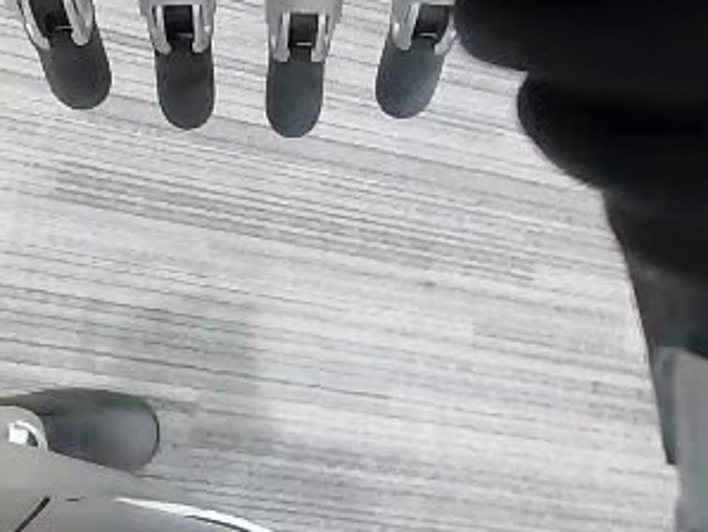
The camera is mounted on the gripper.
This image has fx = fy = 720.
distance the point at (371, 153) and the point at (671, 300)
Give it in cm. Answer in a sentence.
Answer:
The point at (671, 300) lies at a distance from the point at (371, 153) of about 57.5 centimetres.
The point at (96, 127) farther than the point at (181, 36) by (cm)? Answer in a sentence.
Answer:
The point at (96, 127) sits deeper in the scene than the point at (181, 36), by 41.2 centimetres.
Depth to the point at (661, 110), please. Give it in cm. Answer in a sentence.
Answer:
The point at (661, 110) has a depth from the camera of 7.0 centimetres.
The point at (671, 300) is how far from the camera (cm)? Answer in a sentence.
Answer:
The camera's distance to the point at (671, 300) comes out to 8.4 centimetres.
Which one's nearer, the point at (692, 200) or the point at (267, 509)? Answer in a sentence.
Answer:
In the depth comparison of the point at (692, 200) and the point at (267, 509), the closer one is the point at (692, 200).
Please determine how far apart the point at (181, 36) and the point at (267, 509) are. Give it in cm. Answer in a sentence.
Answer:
Taking depth into account, the point at (181, 36) and the point at (267, 509) are 49.8 centimetres apart.
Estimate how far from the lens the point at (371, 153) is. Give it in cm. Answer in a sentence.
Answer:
Measured from the camera, the point at (371, 153) is 64.9 centimetres away.
